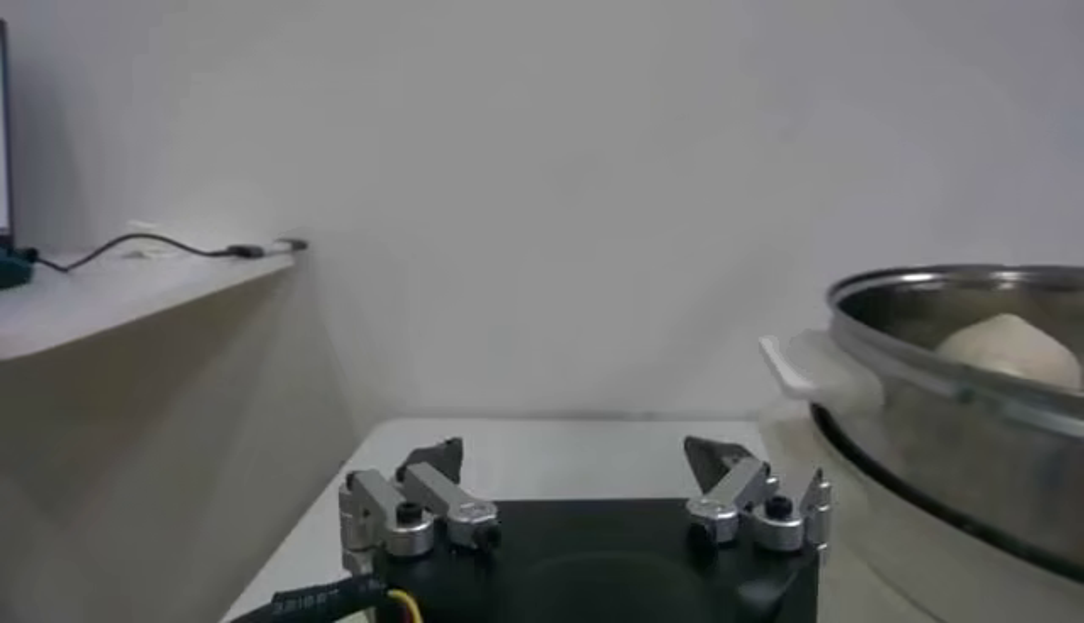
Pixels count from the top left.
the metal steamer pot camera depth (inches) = 8.7
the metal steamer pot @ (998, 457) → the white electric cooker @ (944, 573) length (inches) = 2.6
